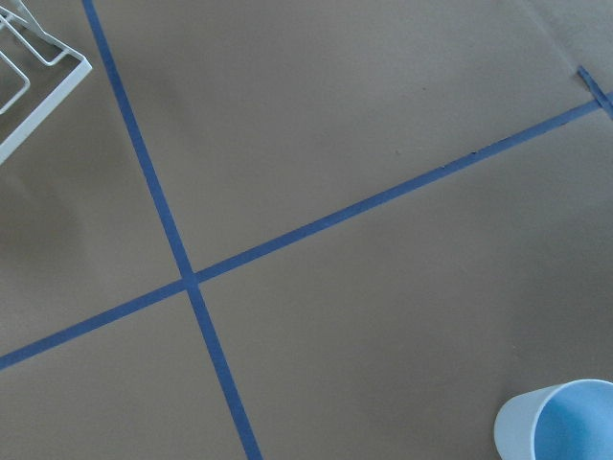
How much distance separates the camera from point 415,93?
16.2 in

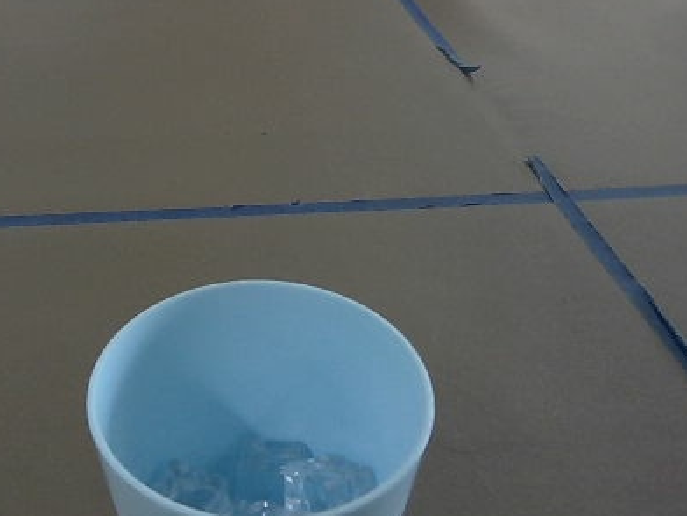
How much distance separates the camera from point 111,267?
13.9 in

